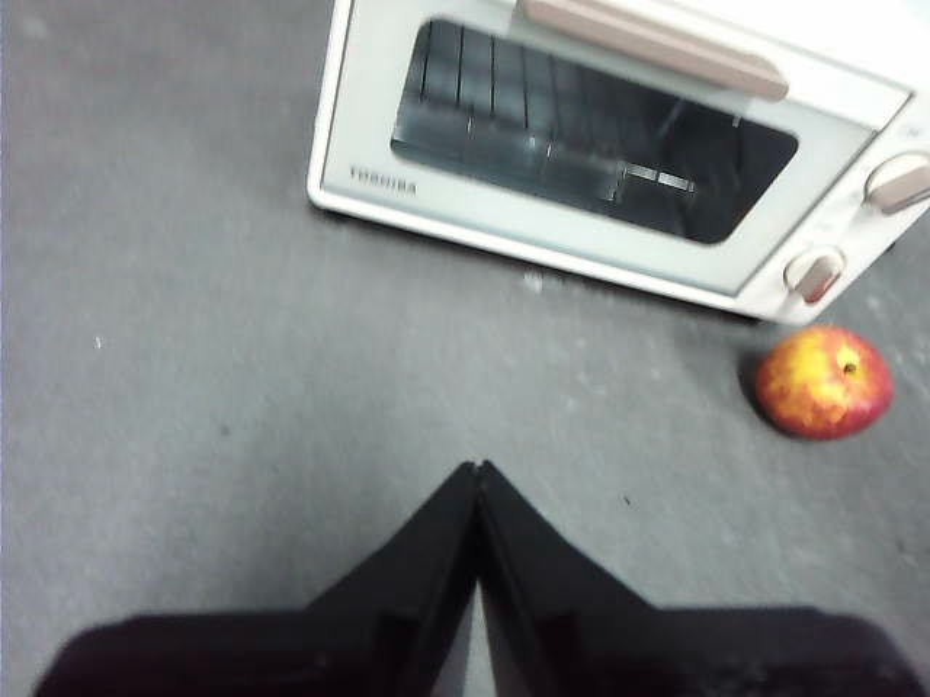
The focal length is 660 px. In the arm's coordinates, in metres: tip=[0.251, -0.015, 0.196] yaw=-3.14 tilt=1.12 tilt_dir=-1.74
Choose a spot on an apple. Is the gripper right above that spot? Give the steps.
Apple: at (824, 381)
Going straight down, the gripper lands: below the picture
Error right in the picture ~ 0.271 m
Error up in the picture ~ 0.200 m
Picture right, in the arm's axes = (cos(yaw), sin(yaw)) = (cos(-3.14), sin(-3.14)) = (-1.000, -0.002)
Picture up, in the arm's axes = (-sin(yaw), cos(yaw)) = (0.002, -1.000)
Move = error right * picture right + error up * picture up = 0.271 * (-1.000, -0.002) + 0.200 * (0.002, -1.000) = (-0.271, -0.201) m
Target = tip + move = (0.251, -0.015) + (-0.271, -0.201) = (-0.020, -0.216) m
Distance to move = sqrt((-0.271)**2 + (-0.201)**2) = 0.337 m
Lined up (within 0.02 m)? 0.337 >= 0.02, so no
